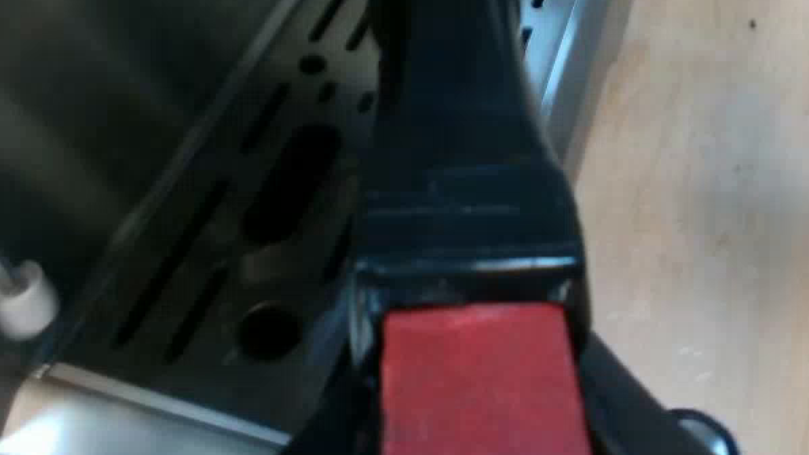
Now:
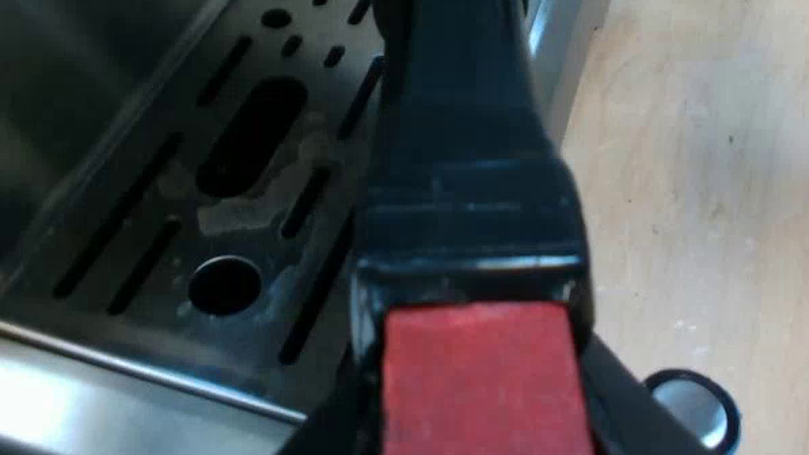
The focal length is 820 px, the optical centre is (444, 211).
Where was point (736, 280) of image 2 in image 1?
[739, 308]
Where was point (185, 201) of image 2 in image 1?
[232, 248]
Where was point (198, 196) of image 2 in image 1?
[244, 243]
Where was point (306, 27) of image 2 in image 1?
[339, 72]
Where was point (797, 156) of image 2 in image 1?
[799, 186]
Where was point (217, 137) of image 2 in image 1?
[259, 185]
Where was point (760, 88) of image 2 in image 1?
[766, 118]
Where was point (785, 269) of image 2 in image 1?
[785, 297]
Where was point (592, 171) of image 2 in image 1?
[604, 202]
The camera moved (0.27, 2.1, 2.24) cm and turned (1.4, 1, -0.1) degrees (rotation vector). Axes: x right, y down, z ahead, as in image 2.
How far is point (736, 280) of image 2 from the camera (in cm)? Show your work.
In image 1: (739, 308)
Lens distortion: small
Without the rotation = (739, 308) rotated by (-1.4, -1, 0.1) degrees = (724, 328)
Shift in y = 328 - 280 = 48 px
Pixels from centre = 328 - 211 = 117 px
Depth = (focal length * move down - pixels from centre * move ahead) / shift = (820 * 2.1 - 117 * 2.24) / 48 = (1722 - 262.08) / 48 = 1459.92 / 48 = 30.4 cm
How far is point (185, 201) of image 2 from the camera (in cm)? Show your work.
In image 1: (232, 248)
Lens distortion: small
Without the rotation = (232, 248) rotated by (-1.4, -1, 0.1) degrees = (216, 268)
Shift in y = 268 - 201 = 67 px
Pixels from centre = 268 - 211 = 57 px
Depth = (focal length * move down - pixels from centre * move ahead) / shift = (820 * 2.1 - 57 * 2.24) / 67 = (1722 - 127.68) / 67 = 1594.32 / 67 = 23.8 cm
